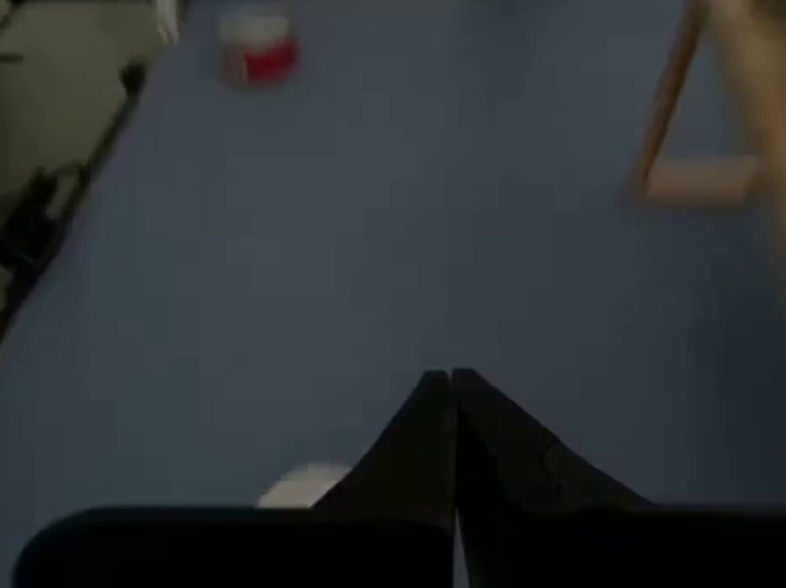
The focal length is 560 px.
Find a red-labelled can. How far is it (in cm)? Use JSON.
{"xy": [259, 43], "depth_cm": 56.6}
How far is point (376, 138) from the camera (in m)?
0.511
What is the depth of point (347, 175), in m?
0.488
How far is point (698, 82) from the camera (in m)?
0.499
